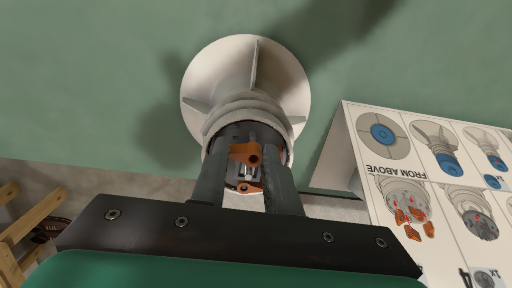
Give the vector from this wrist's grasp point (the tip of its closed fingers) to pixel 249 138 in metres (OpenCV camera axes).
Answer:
(0.002, -0.011, 0.035)

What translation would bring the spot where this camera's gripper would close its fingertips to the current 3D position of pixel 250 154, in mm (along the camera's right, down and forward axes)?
(4, 2, -10)

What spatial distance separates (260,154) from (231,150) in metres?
0.022

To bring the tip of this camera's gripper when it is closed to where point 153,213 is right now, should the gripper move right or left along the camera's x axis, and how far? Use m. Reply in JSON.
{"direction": "left", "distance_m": 0.025}

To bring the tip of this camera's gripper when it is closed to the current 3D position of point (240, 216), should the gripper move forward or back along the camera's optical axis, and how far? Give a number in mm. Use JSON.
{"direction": "back", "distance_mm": 90}

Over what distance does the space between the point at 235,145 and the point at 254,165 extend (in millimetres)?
22

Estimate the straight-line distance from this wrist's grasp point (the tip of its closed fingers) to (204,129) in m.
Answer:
0.062

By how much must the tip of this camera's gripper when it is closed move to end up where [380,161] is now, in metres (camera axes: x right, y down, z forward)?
(0.188, 0.019, 0.137)

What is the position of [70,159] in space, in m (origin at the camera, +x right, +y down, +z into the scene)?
(-0.350, 0.029, 0.393)

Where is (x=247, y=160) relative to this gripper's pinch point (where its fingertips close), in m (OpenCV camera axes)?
(0.002, 0.007, -0.007)

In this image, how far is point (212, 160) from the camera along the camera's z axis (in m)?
0.124

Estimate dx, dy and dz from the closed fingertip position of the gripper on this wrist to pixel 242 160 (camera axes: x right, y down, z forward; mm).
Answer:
(-2, 7, -8)

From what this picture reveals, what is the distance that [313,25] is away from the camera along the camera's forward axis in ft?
1.022

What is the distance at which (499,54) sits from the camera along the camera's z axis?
0.344 m

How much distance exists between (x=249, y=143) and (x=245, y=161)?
0.016 metres

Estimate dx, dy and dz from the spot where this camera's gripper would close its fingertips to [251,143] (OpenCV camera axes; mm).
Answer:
(4, -6, 0)

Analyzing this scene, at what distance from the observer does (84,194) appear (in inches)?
57.83

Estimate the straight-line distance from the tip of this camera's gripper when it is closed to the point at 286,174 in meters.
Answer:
0.048

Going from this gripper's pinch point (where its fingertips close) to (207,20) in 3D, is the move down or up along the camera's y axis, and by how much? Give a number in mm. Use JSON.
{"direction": "up", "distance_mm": 185}

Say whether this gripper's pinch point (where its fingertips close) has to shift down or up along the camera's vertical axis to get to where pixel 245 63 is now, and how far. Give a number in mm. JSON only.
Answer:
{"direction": "up", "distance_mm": 126}
